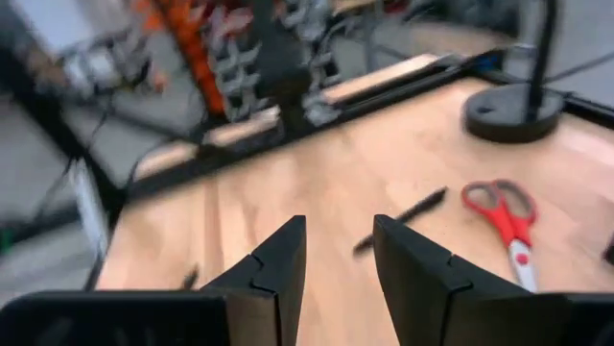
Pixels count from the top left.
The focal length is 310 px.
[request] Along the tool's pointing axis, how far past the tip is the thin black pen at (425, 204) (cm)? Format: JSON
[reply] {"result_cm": 24.8}
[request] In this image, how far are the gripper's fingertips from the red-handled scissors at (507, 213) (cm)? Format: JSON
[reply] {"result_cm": 30.3}
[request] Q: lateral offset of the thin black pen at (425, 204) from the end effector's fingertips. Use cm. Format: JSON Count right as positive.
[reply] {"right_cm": 13.3}
